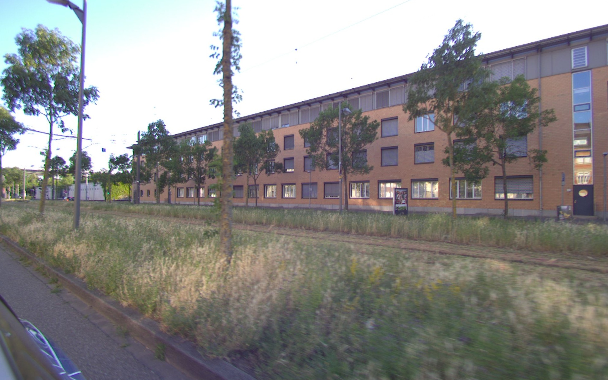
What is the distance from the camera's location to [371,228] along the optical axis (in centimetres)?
1271

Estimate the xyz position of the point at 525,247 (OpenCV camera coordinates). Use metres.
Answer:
(6.67, 1.67, 9.29)

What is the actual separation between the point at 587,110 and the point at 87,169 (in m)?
59.9

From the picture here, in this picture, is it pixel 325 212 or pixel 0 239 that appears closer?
pixel 0 239

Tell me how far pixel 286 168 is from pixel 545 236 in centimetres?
3697

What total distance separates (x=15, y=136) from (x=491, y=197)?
37379 mm

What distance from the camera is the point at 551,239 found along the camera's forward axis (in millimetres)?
8919

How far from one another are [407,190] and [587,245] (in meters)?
24.7

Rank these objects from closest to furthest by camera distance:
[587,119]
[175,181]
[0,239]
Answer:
[0,239], [587,119], [175,181]

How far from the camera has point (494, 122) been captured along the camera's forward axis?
2122 centimetres

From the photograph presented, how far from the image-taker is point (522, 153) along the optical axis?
26.6m

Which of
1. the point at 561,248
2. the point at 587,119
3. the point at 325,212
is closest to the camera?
the point at 561,248

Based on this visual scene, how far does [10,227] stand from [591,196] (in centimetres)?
3475

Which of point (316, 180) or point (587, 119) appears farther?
point (316, 180)

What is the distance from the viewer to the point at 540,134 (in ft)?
84.3

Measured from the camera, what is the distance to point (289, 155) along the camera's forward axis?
4404 centimetres

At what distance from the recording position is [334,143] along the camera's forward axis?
27355 millimetres

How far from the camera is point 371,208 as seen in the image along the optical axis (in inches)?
1400

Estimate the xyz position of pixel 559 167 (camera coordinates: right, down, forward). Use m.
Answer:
(20.47, -1.63, 24.88)

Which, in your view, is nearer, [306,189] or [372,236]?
[372,236]

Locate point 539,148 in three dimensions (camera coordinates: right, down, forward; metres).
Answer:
(19.61, -3.21, 25.75)

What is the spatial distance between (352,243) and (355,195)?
27146mm

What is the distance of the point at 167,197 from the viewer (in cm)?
6717
